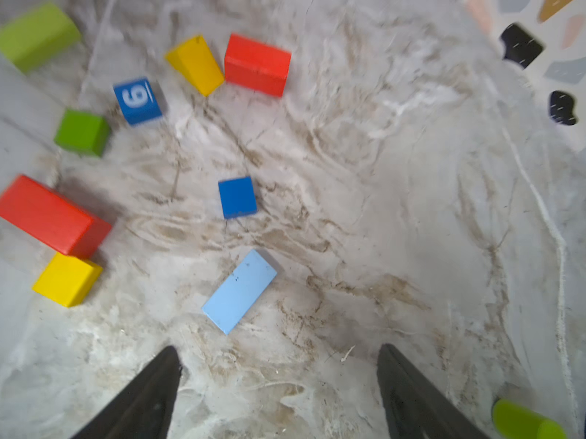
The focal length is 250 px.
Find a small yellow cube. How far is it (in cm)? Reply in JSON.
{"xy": [69, 276], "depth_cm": 18.1}
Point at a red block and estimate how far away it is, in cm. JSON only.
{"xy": [69, 229], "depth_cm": 17.5}
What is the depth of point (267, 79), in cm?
23.8
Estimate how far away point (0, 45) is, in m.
0.208
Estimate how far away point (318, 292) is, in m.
0.226
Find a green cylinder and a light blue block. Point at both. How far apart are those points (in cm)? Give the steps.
Green cylinder: at (518, 423), depth ≈ 21.2 cm
Light blue block: at (232, 299), depth ≈ 19.8 cm
Offset across the image ≈ 26.5 cm
Depth offset = 21.2 − 19.8 = 1.4 cm
Total distance = √(offset across the image² + depth offset²) = √(26.5² + 1.4²) = 26.5 cm
